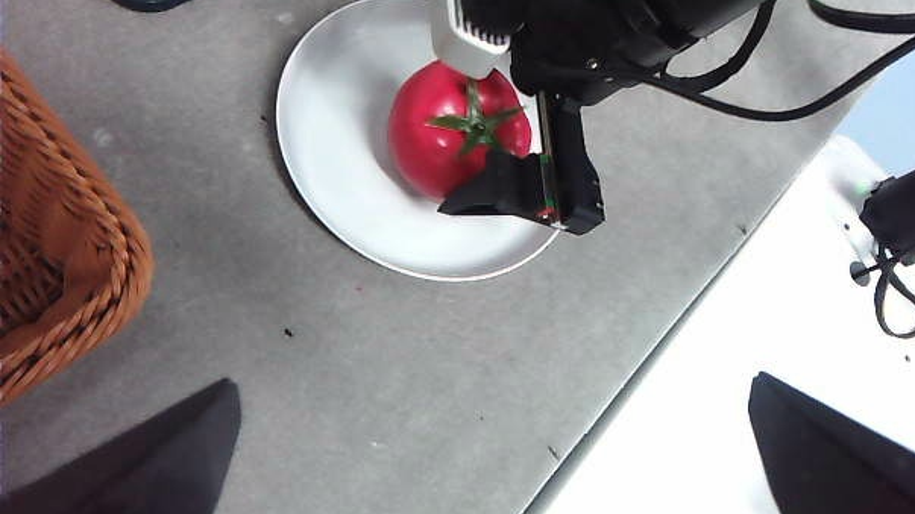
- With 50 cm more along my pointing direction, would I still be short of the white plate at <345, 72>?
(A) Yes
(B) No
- (B)
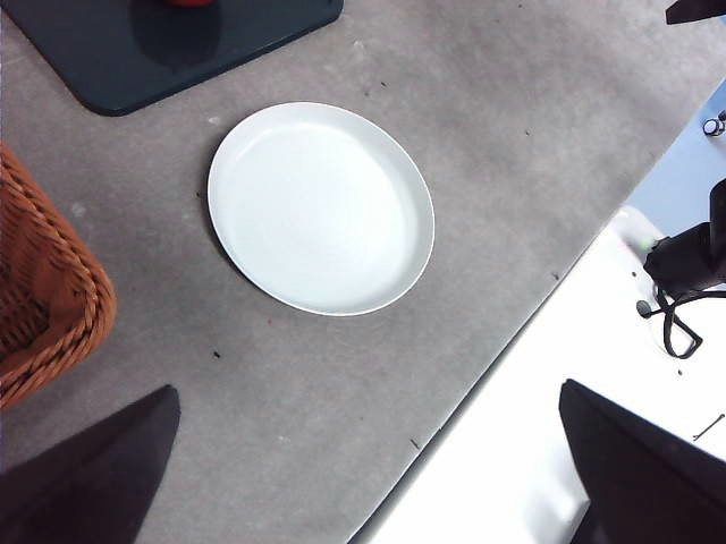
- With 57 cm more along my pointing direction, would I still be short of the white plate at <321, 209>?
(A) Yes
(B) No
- (B)
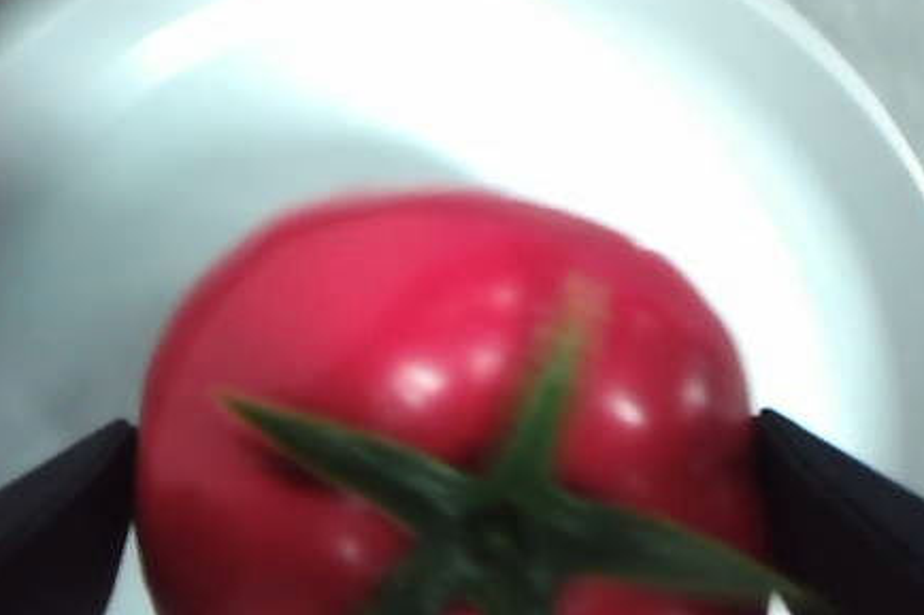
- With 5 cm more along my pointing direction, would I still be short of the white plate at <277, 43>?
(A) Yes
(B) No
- (A)
